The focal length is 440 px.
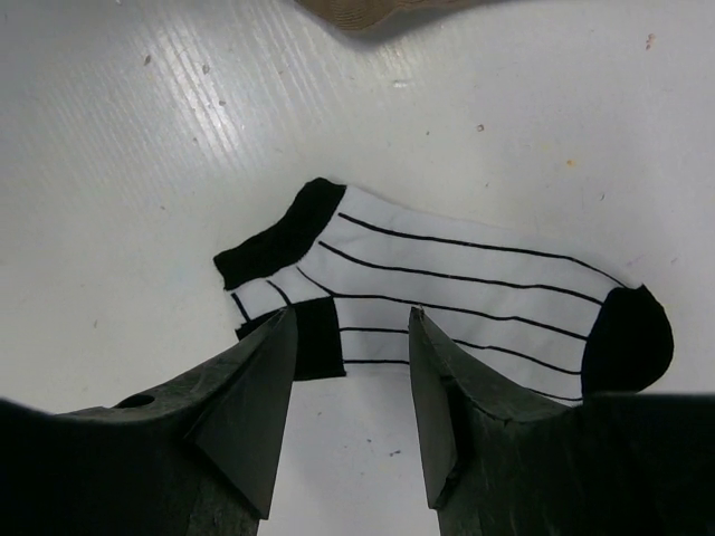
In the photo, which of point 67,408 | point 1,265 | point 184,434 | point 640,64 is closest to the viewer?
point 184,434

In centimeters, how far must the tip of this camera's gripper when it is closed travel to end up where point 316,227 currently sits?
5.9

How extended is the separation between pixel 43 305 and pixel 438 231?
19.4 cm

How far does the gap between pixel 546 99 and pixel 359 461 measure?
0.202 metres

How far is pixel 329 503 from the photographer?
0.247m

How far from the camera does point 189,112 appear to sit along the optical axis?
7.32 inches

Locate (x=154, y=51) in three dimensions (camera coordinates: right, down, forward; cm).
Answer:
(-8.7, -8.8, 17.9)

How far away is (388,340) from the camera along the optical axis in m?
0.217

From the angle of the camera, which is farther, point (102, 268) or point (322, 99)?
point (102, 268)

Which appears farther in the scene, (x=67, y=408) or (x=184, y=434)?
(x=67, y=408)

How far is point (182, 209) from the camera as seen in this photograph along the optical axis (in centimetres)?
19.8

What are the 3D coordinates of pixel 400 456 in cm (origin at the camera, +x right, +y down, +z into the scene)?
(1.8, 10.3, 23.8)

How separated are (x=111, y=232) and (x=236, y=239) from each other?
0.058 meters

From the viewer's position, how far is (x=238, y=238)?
0.663 feet

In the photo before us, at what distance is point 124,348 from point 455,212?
0.175 m

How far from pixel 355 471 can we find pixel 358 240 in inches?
5.16

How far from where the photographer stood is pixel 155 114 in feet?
0.610

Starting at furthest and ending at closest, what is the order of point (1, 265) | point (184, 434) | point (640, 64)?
1. point (1, 265)
2. point (640, 64)
3. point (184, 434)

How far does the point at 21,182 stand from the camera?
19.4 cm

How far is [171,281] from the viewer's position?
0.208 metres

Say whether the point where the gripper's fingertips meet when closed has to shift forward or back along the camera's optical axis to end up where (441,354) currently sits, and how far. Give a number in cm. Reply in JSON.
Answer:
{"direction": "back", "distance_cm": 4.7}

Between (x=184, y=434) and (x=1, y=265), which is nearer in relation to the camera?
(x=184, y=434)

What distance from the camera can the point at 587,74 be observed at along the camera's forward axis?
0.182 m

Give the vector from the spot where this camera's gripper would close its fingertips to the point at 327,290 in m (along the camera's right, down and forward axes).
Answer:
(-0.013, -0.007, 0.059)

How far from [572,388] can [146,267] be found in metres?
0.212

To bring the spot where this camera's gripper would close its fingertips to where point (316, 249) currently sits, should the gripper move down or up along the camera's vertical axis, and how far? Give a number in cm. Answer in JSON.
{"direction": "up", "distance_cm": 2.6}

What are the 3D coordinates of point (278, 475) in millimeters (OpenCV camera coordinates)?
(-49, 116, 241)
